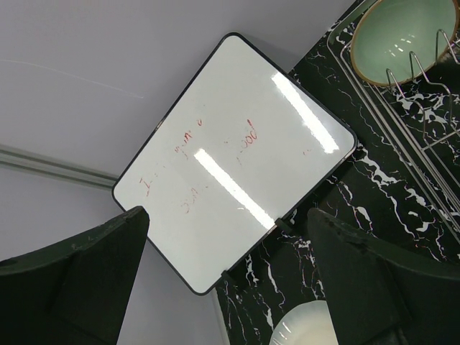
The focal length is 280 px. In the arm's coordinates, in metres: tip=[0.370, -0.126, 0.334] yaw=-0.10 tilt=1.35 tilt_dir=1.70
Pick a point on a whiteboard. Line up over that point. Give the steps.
Whiteboard: pixel (243, 145)
Spot straight below the gripper: (408, 257)
Offset right in the image ≈ -0.196 m
Offset up in the image ≈ 0.196 m
Image right, in the arm's axes = (cos(yaw), sin(yaw)) = (cos(-0.10), sin(-0.10)) = (0.995, -0.100)
Image up, in the arm's axes = (-sin(yaw), cos(yaw)) = (0.100, 0.995)
Move = offset right × image right + offset up × image up = -0.196 × (0.995, -0.100) + 0.196 × (0.100, 0.995) = (-0.175, 0.215) m
Target = tip + move = (0.370, -0.126) + (-0.175, 0.215) = (0.195, 0.089) m
Length of the move = √((-0.175)² + 0.215²) = 0.277 m
Lined up before the move (within 0.02 m)? 0.277 ≥ 0.02, so no
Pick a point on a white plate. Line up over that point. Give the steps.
White plate: pixel (307, 325)
Spot straight below the gripper: (408, 257)
Offset right in the image ≈ -0.140 m
Offset up in the image ≈ -0.087 m
Image right, in the arm's axes = (cos(yaw), sin(yaw)) = (cos(-0.10), sin(-0.10)) = (0.995, -0.100)
Image up, in the arm's axes = (-sin(yaw), cos(yaw)) = (0.100, 0.995)
Move = offset right × image right + offset up × image up = -0.140 × (0.995, -0.100) + (-0.087) × (0.100, 0.995) = (-0.148, -0.073) m
Target = tip + move = (0.370, -0.126) + (-0.148, -0.073) = (0.222, -0.199) m
Length of the move = √((-0.148)² + (-0.073)²) = 0.165 m
Lined up before the move (within 0.02 m)? 0.165 ≥ 0.02, so no
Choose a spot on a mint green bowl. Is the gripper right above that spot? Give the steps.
Mint green bowl: pixel (395, 28)
Spot straight below the gripper: (408, 257)
Offset right in the image ≈ 0.066 m, after correcting for the viewing angle (in raw pixels, the point is left of the landing spot)
Offset up in the image ≈ 0.274 m
Image right, in the arm's axes = (cos(yaw), sin(yaw)) = (cos(-0.10), sin(-0.10)) = (0.995, -0.100)
Image up, in the arm's axes = (-sin(yaw), cos(yaw)) = (0.100, 0.995)
Move = offset right × image right + offset up × image up = 0.066 × (0.995, -0.100) + 0.274 × (0.100, 0.995) = (0.093, 0.266) m
Target = tip + move = (0.370, -0.126) + (0.093, 0.266) = (0.463, 0.140) m
Length of the move = √(0.093² + 0.266²) = 0.282 m
Lined up (within 0.02 m)? 0.282 ≥ 0.02, so no
